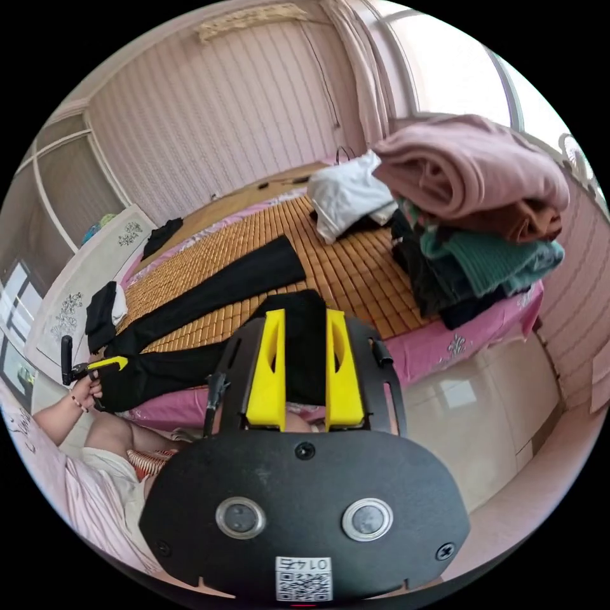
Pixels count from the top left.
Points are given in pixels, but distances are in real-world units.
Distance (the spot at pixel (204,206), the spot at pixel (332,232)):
1.752m.
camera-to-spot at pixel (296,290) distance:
0.433m.
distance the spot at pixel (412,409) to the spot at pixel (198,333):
0.903m.
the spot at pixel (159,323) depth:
0.530m.
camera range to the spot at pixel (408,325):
0.303m.
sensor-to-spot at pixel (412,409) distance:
0.665m.
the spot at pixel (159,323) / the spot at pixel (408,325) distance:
0.758m.
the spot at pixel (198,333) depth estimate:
0.444m.
